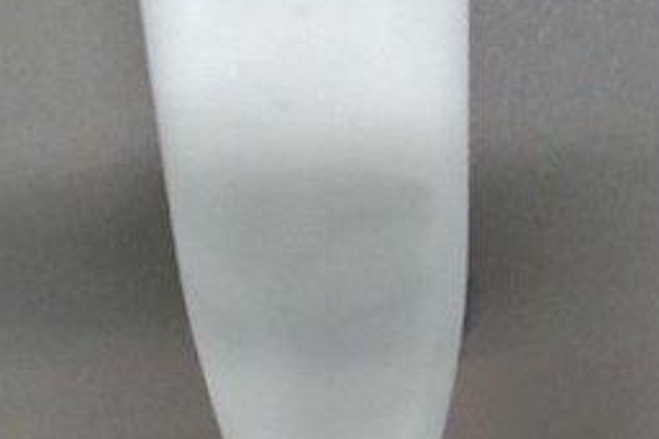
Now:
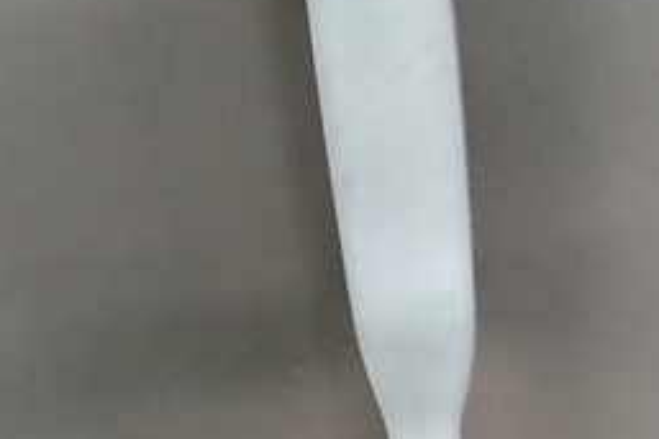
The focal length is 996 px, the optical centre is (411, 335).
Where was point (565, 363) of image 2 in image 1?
out of view
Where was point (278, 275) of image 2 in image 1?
[47, 375]
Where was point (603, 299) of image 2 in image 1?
out of view
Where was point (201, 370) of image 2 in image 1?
out of view
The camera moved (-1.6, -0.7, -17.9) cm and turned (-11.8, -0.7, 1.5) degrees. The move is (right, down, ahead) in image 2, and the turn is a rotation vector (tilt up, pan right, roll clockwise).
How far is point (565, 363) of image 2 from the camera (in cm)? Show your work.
Same point in image 1: out of view, so can't triangulate
Depth by eye ≈ 37.2 cm
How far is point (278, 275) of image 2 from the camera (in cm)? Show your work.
Same point in image 1: (47, 375)
Lens distortion: small
Without the rotation = (47, 375) rotated by (11.8, 0.7, -1.5) degrees = (55, 178)
Parallax in x = 55 − 278 = -223 px
Pixels from centre = 55 − 411 = -356 px
Depth = (focal length × move right − pixels from centre × move ahead) ÷ parallax = (996 × (-1.6) − (-356) × (-17.9)) ÷ (-223) = (-1593.6 − 6372.4) ÷ (-223) = -7966 ÷ (-223) = 35.7 cm
